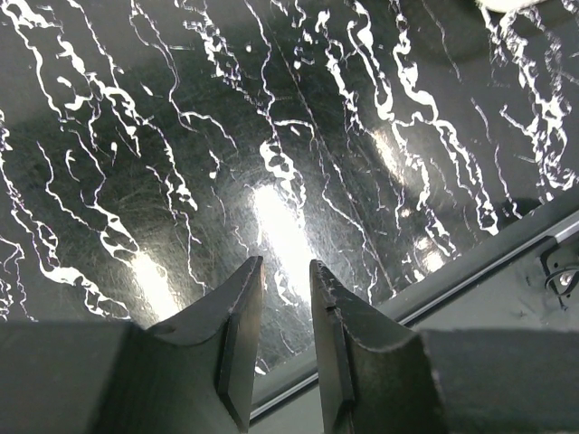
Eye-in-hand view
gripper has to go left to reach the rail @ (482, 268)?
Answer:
No.
